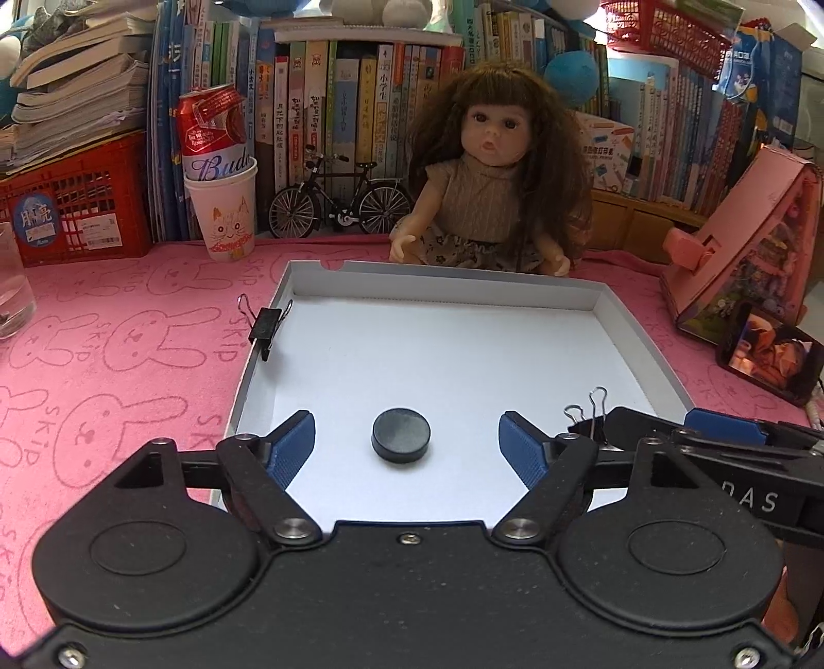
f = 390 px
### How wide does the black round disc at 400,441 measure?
3.4cm

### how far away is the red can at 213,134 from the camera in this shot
29.0cm

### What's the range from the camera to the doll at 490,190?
36.1cm

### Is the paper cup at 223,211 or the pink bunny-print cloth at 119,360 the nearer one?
The pink bunny-print cloth

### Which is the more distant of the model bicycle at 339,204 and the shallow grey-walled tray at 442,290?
The model bicycle

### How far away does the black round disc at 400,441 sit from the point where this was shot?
21.3cm

